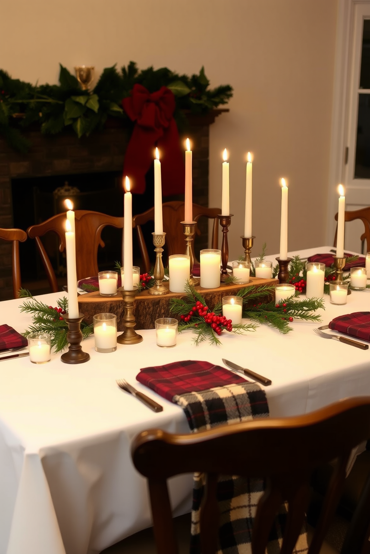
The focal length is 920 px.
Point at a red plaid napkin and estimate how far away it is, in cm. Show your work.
Position in the image: (186, 377)
Edges: (136, 379), (242, 377)
Apparent span = sqrt((242 - 136)**2 + (379 - 377)**2) = 106 px
Physical span ~ 21.1 cm
Depth = focal length * physical span / apparent span = 920 * 21.1 / 106 = 183.1 cm
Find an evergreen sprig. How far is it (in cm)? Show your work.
Position in the image: (52, 322)
Edges: (19, 306), (85, 338)
Apparent span = sqrt((85 - 19)**2 + (338 - 306)**2) = 73 px
Physical span ~ 16.8 cm
Depth = focal length * physical span / apparent span = 920 * 16.8 / 73 = 211.7 cm
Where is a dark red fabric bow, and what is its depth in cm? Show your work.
Position in the image: (151, 137)
Edges: (144, 87), (164, 196)
Apparent span = sqrt((164 - 144)**2 + (196 - 87)**2) = 111 px
Physical span ~ 46.8 cm
Depth = focal length * physical span / apparent span = 920 * 46.8 / 111 = 387.9 cm
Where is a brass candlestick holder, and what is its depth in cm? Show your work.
Position in the image: (225, 244)
Edges: (223, 282), (225, 215)
Apparent span = sqrt((225 - 223)**2 + (282 - 215)**2) = 67 px
Physical span ~ 16.3 cm
Depth = focal length * physical span / apparent span = 920 * 16.3 / 67 = 223.8 cm
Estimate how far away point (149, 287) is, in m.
2.209
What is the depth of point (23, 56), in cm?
370.7
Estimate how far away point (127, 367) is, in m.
1.949
